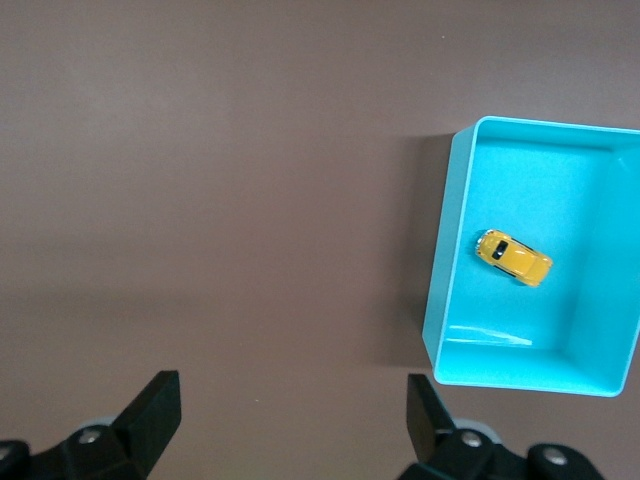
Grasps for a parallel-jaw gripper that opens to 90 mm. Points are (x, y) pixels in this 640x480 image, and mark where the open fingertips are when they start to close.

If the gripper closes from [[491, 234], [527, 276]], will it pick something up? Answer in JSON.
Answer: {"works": false, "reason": "too_narrow"}

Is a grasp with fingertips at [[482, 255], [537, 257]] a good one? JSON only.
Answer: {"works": false, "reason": "too_narrow"}

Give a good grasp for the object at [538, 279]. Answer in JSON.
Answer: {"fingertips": [[494, 279], [526, 232]]}

